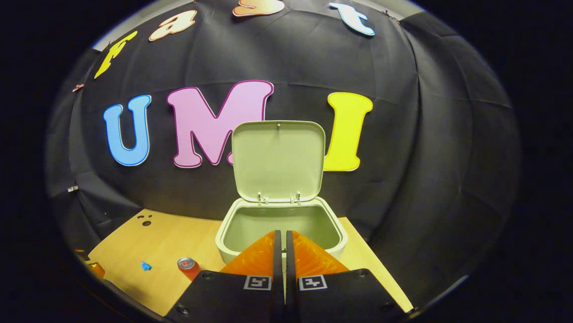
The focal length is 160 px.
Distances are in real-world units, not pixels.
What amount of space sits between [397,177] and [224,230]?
0.649 meters

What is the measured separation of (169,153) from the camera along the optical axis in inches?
17.77

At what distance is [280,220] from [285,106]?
13.39 inches

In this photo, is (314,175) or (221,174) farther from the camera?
(221,174)

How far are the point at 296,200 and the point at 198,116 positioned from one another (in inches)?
15.27

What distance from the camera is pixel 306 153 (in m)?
0.322

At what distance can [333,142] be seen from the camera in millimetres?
484

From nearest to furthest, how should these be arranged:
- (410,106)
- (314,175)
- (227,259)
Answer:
1. (227,259)
2. (314,175)
3. (410,106)

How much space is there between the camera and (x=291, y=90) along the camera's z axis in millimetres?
417

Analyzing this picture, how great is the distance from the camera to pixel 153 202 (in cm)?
55.5

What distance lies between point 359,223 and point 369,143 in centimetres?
40.5

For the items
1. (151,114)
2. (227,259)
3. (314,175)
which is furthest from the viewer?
(151,114)

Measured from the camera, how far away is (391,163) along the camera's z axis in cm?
52.5

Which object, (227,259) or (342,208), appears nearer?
(227,259)

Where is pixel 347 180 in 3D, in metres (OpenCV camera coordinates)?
(0.216, 0.076, 0.541)

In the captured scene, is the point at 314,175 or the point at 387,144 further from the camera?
the point at 387,144

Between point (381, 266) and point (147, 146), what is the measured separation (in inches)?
35.78

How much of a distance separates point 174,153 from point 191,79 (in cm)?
28.6

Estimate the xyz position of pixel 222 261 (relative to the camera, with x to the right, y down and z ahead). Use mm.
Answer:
(-206, 373, 399)

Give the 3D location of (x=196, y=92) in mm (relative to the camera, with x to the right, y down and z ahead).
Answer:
(-270, -239, 388)

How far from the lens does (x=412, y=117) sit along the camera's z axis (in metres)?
0.463

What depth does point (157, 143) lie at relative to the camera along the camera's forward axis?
43.1 cm

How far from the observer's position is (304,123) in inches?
11.87
